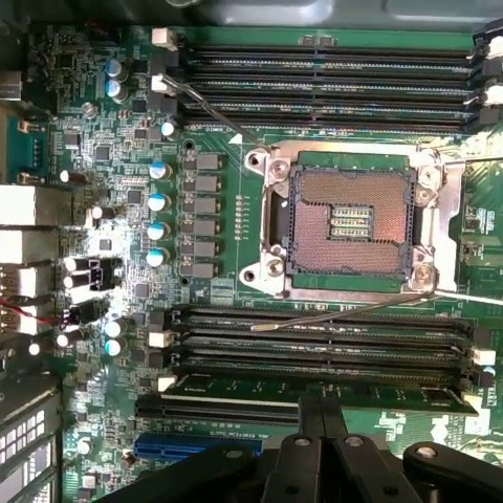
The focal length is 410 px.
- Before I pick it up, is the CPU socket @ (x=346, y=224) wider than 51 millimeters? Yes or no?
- Yes.
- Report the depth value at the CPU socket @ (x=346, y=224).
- Looks like 7.8 inches.
